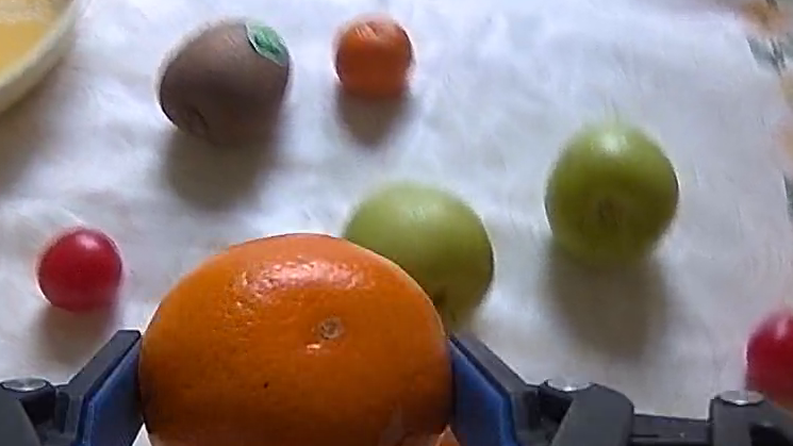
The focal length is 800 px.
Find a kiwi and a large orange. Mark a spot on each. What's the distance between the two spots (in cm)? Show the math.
Kiwi: at (225, 81), depth: about 31.5 cm
Large orange: at (294, 379), depth: about 11.0 cm
Offset across the image: about 6.8 cm
Depth offset = 31.5 - 11.0 = 20.5 cm
Straight-line distance = sqrt(offset across the image^2 + depth offset^2) = sqrt(6.8^2 + 20.5^2) = 21.6 cm
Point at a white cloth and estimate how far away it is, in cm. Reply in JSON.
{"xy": [494, 17], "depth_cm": 38.1}
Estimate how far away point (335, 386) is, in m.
0.110
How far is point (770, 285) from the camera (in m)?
0.278
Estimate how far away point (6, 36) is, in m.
0.381
